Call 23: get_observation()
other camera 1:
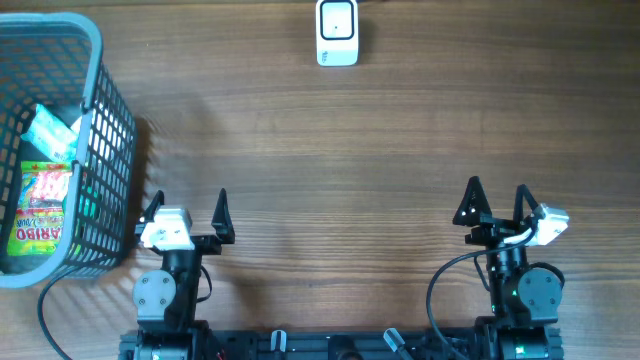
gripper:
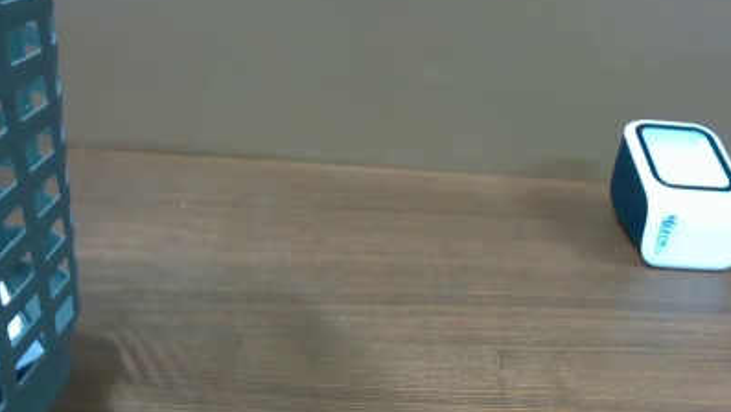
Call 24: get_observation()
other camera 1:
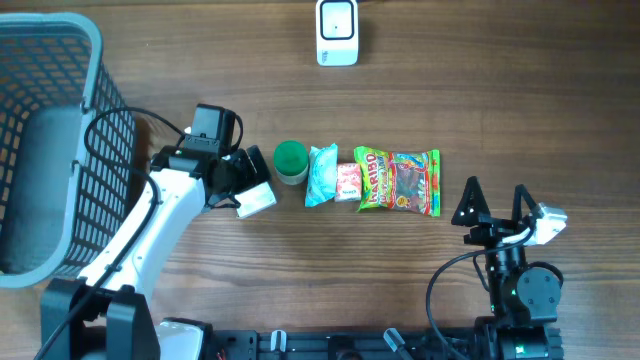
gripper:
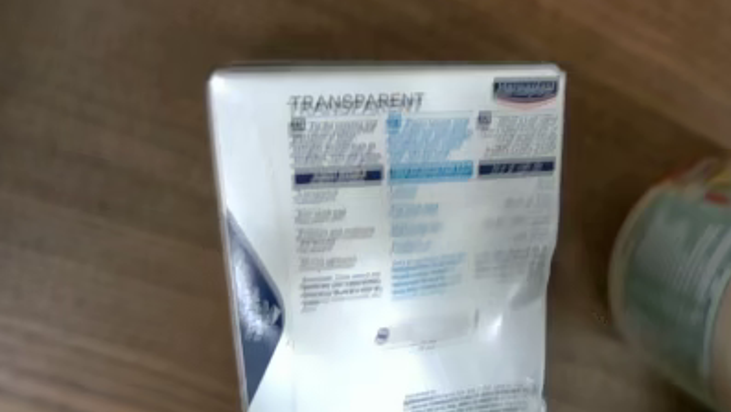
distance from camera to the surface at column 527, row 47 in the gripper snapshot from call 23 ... 57.3 cm.
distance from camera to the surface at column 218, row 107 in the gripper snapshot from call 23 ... 62.6 cm.
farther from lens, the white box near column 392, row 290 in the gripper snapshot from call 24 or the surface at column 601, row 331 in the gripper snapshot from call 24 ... The surface at column 601, row 331 in the gripper snapshot from call 24.
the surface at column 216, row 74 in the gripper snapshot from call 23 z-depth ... 61.1 cm.
